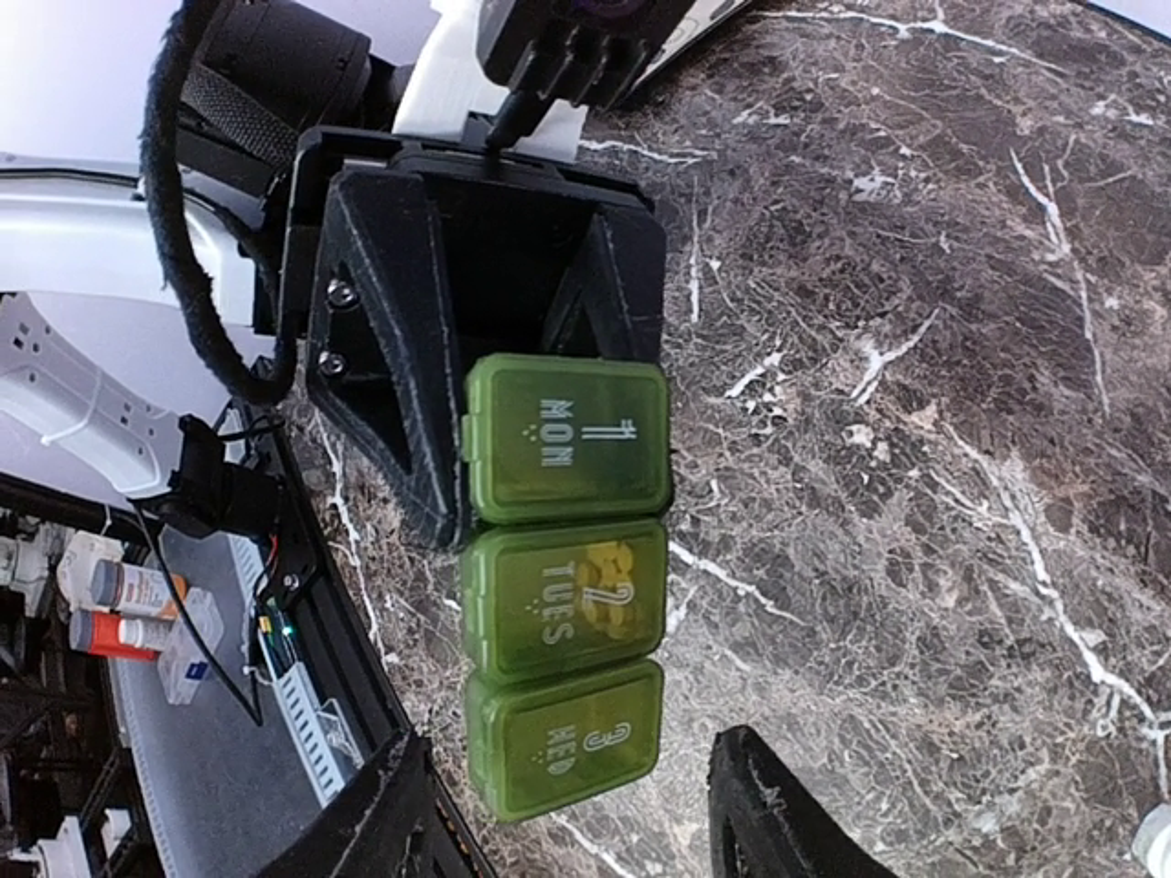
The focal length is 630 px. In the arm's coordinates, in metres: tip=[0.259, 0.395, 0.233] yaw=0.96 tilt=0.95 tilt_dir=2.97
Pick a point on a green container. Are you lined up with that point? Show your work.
Green container: at (551, 745)
Where the gripper would land if it went straight down: (645, 741)
Gap right in the picture ≈ -0.011 m
Gap up in the picture ≈ 0.001 m
Picture right, in the arm's axes = (cos(yaw), sin(yaw)) = (cos(0.96), sin(0.96)) = (0.574, 0.819)
Picture up, in the arm's axes = (-sin(yaw), cos(yaw)) = (-0.819, 0.574)
Move = gap right × picture right + gap up × picture up = -0.011 × (0.574, 0.819) + 0.001 × (-0.819, 0.574) = (-0.007, -0.008) m
New position = tip + move = (0.259, 0.395) + (-0.007, -0.008) = (0.252, 0.387) m
Distance to move = √((-0.007)² + (-0.008)²) = 0.011 m
Lined up (within 0.02 m)? 0.011 < 0.02, so yes
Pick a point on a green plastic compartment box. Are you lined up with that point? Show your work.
Green plastic compartment box: at (558, 599)
Where the gripper would land if it went straight down: (645, 741)
Gap right in the picture ≈ -0.004 m
Gap up in the picture ≈ 0.029 m
Picture right, in the arm's axes = (cos(yaw), sin(yaw)) = (cos(0.96), sin(0.96)) = (0.574, 0.819)
Picture up, in the arm's axes = (-sin(yaw), cos(yaw)) = (-0.819, 0.574)
Move = gap right × picture right + gap up × picture up = -0.004 × (0.574, 0.819) + 0.029 × (-0.819, 0.574) = (-0.026, 0.013) m
New position = tip + move = (0.259, 0.395) + (-0.026, 0.013) = (0.233, 0.408) m
Distance to move = √((-0.026)² + 0.013²) = 0.029 m
Lined up (within 0.02 m)? 0.029 ≥ 0.02, so no
